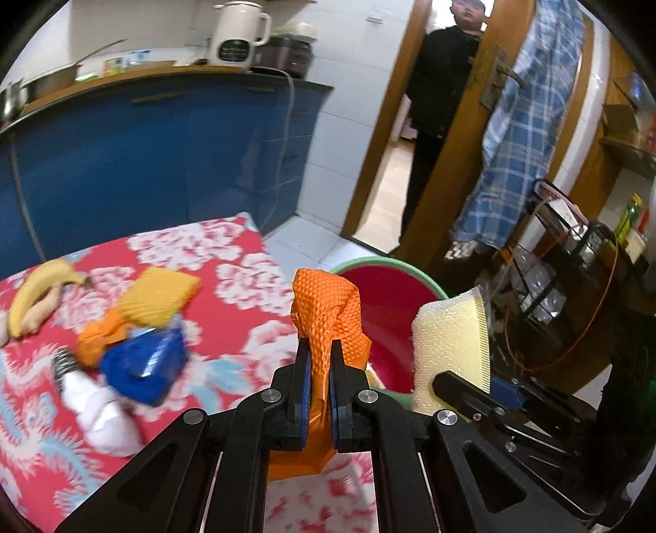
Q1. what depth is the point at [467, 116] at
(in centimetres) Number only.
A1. 41.6

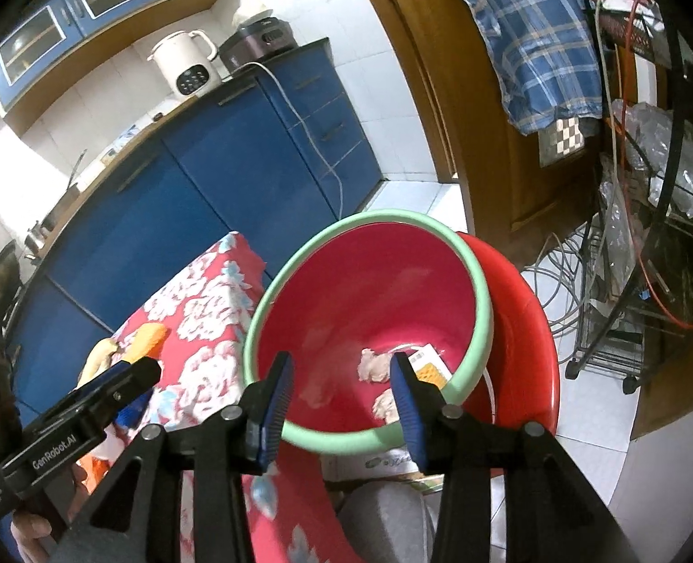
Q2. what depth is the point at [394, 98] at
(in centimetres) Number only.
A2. 94.7

